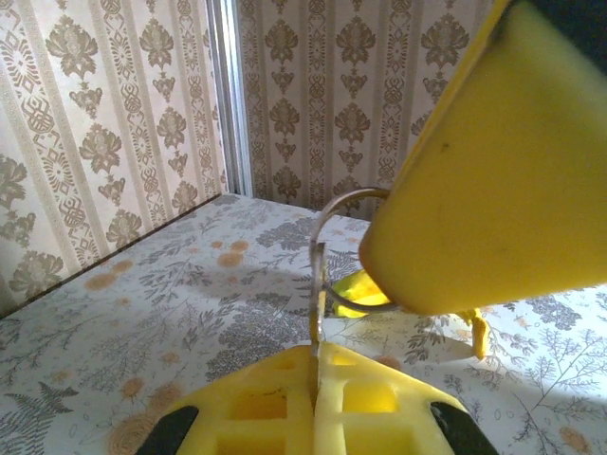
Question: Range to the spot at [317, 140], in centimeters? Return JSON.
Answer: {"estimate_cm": 72}

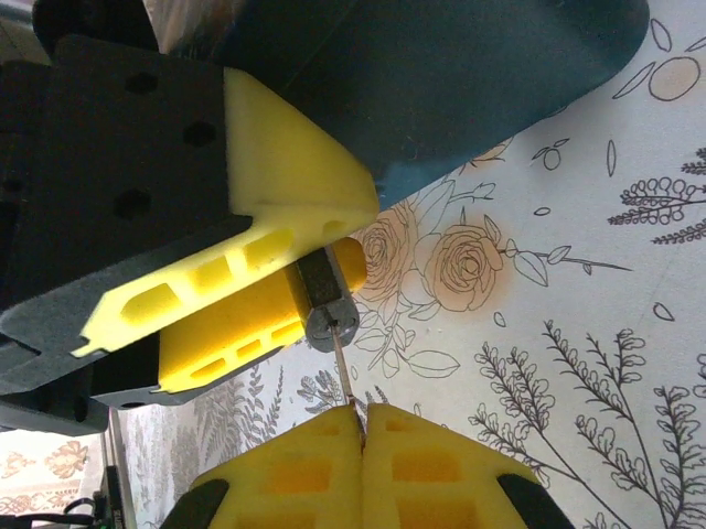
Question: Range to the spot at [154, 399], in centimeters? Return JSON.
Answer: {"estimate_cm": 11}

